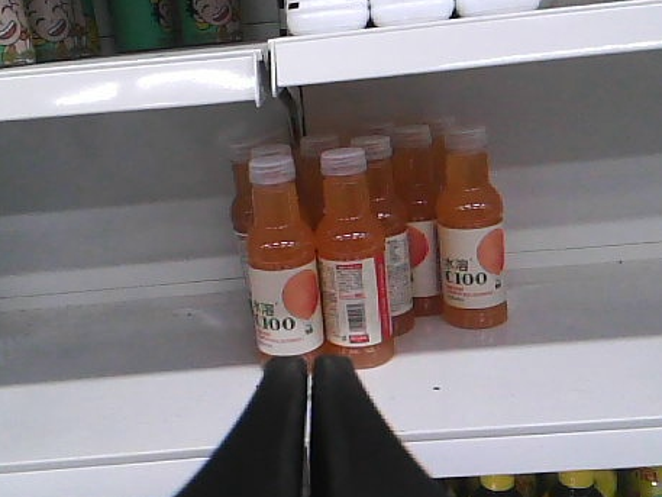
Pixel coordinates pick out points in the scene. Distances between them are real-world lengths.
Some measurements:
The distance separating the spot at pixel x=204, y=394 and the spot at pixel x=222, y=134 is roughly 33 cm.
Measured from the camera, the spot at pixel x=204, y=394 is 64 cm away.
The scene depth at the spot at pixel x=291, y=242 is 62 cm.
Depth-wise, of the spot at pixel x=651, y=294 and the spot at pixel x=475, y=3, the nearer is the spot at pixel x=475, y=3.
